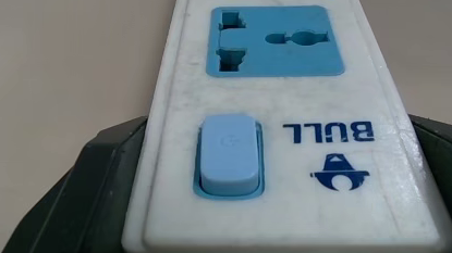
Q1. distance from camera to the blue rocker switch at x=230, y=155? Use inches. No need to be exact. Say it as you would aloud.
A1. three inches

